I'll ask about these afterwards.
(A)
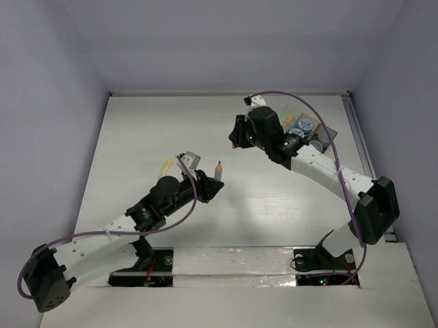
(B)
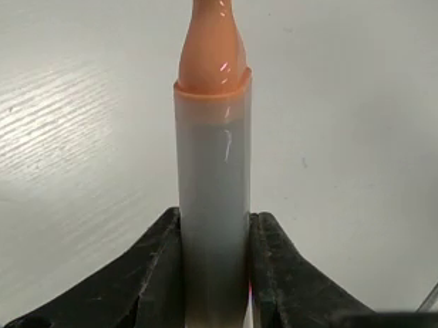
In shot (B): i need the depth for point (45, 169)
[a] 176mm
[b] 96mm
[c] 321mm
c

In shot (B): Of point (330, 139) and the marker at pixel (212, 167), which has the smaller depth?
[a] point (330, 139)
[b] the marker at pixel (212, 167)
b

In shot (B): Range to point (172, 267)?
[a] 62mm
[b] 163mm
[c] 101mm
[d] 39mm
c

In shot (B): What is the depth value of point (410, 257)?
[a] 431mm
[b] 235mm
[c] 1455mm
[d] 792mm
a

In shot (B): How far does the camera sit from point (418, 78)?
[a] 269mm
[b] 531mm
b

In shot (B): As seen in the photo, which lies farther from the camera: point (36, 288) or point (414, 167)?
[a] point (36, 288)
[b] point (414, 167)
b

